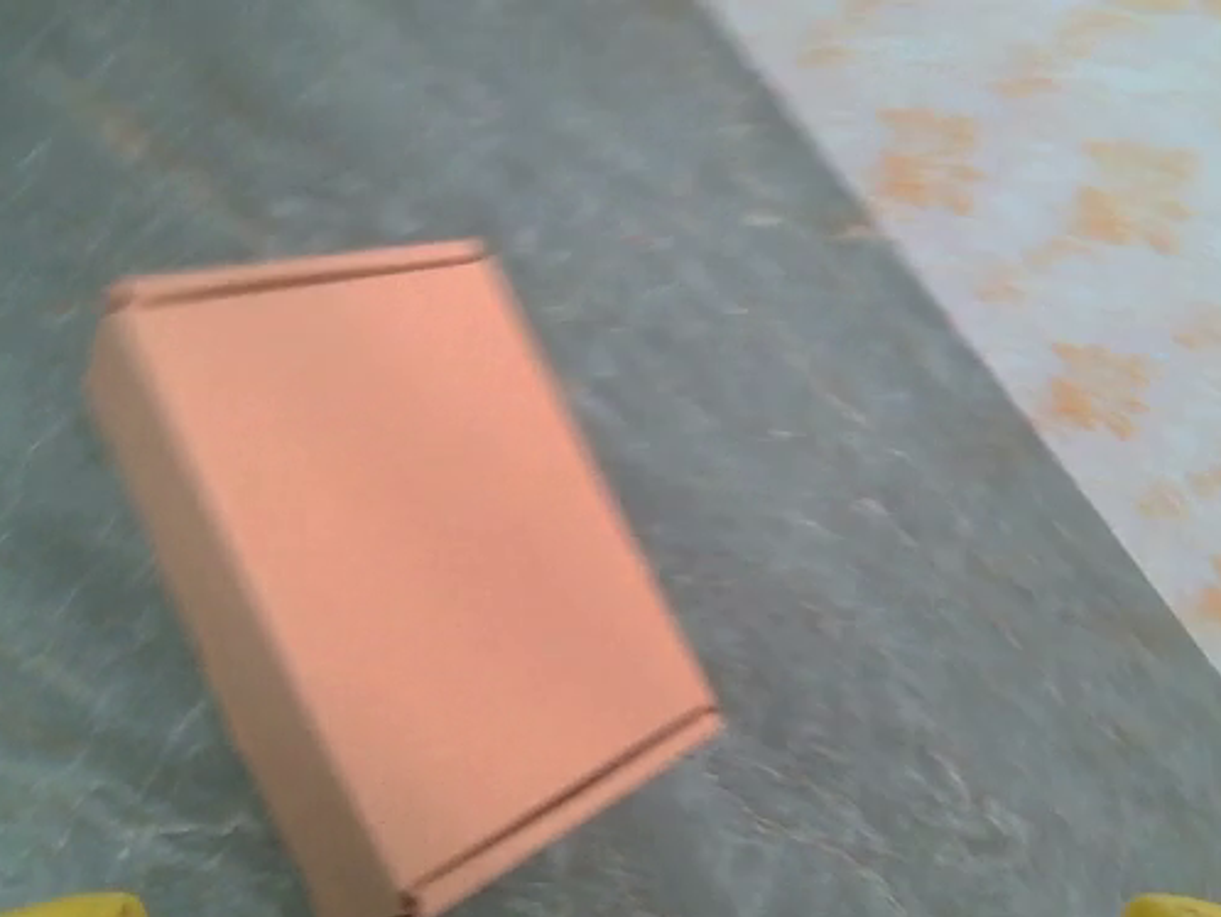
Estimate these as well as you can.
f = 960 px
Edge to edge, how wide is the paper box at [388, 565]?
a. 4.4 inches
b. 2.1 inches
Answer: a. 4.4 inches
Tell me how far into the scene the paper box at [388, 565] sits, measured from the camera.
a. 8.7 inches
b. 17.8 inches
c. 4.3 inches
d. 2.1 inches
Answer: a. 8.7 inches
